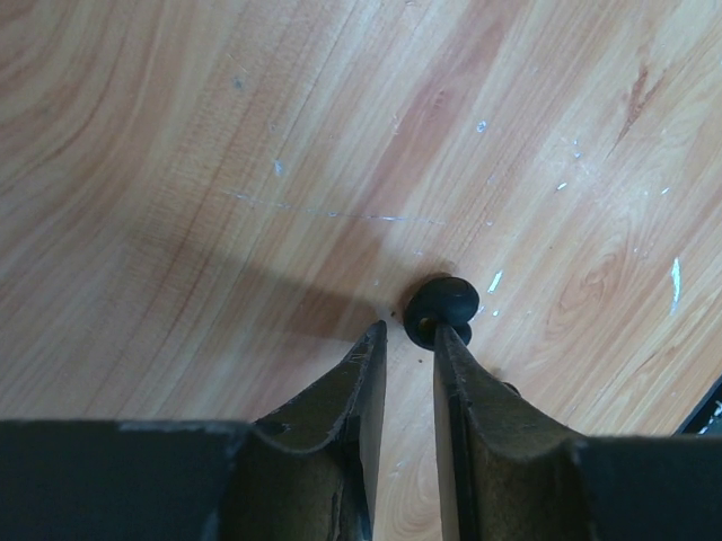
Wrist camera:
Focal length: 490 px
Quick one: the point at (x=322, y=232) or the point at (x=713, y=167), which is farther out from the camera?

the point at (x=713, y=167)

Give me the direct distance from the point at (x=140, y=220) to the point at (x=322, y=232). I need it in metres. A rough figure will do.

~0.04 metres

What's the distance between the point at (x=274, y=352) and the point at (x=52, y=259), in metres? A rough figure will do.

~0.06 metres

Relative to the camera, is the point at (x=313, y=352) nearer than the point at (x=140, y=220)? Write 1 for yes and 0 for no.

0

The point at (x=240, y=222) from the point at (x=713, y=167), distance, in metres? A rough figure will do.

~0.18 metres

